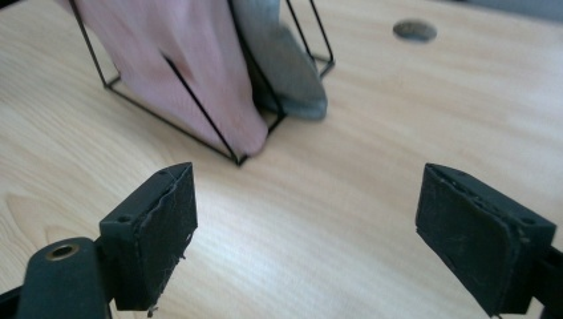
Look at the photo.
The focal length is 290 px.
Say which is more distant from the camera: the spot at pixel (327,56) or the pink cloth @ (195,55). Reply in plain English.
The spot at pixel (327,56) lies farther out.
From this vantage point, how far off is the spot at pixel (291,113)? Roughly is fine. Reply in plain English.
Roughly 26 centimetres from the viewpoint.
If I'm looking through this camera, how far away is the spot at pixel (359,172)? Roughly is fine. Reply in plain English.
Depth: 23 centimetres.
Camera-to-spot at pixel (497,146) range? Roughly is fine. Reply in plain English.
23 centimetres.
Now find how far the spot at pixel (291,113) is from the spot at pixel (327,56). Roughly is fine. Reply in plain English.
It comes to 10 centimetres.
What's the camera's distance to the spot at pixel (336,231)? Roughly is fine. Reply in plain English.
That's 20 centimetres.
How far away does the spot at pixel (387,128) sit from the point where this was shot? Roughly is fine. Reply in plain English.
That's 25 centimetres.
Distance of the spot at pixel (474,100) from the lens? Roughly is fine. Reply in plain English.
Somewhere near 27 centimetres.
